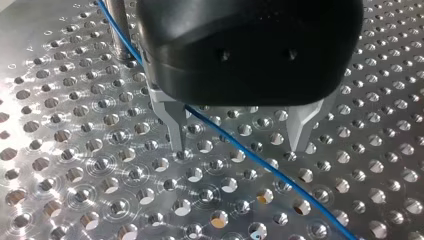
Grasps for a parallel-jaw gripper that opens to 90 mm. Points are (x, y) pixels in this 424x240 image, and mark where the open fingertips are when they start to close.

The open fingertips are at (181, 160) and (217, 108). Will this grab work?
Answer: Yes

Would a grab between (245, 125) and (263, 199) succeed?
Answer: No

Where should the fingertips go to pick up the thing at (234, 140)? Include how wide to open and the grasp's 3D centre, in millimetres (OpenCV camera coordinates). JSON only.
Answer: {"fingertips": [[240, 183], [264, 138]], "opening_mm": 35, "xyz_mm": [22, 17, 175]}

